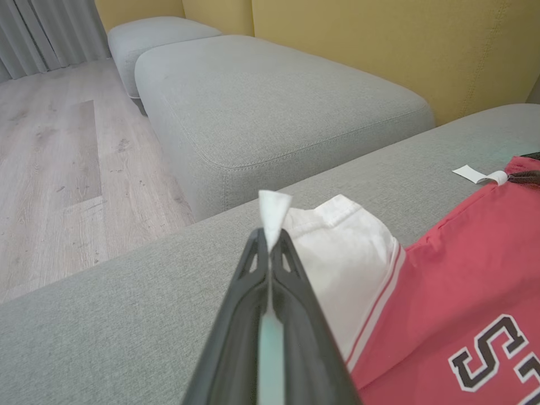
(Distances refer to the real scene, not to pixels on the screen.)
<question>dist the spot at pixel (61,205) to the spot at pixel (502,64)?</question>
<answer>133.3 cm</answer>
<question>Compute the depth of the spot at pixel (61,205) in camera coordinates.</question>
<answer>95.9 cm</answer>
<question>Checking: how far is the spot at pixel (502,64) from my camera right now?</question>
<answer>57.8 cm</answer>
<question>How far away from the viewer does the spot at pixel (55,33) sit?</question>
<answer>249.8 cm</answer>
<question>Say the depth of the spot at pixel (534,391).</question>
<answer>15.2 cm</answer>
